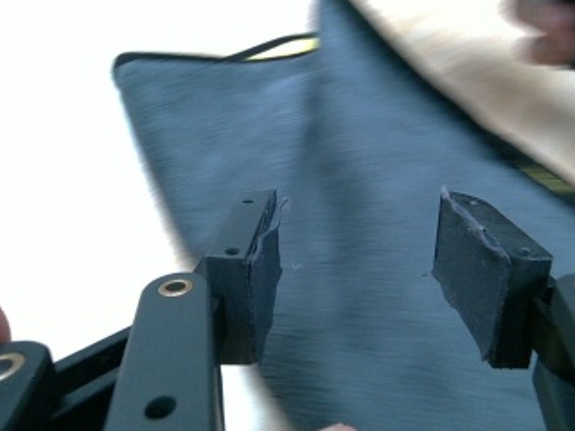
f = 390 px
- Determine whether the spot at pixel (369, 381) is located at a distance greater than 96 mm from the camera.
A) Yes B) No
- A) Yes
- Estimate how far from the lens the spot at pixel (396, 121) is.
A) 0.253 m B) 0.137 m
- A) 0.253 m
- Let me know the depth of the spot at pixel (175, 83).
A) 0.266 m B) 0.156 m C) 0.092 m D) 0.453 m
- A) 0.266 m
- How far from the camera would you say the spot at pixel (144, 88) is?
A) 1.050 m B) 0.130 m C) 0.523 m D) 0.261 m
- D) 0.261 m
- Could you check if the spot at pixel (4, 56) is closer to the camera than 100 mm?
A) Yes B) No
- B) No
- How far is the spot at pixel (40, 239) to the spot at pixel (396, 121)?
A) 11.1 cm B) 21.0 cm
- B) 21.0 cm
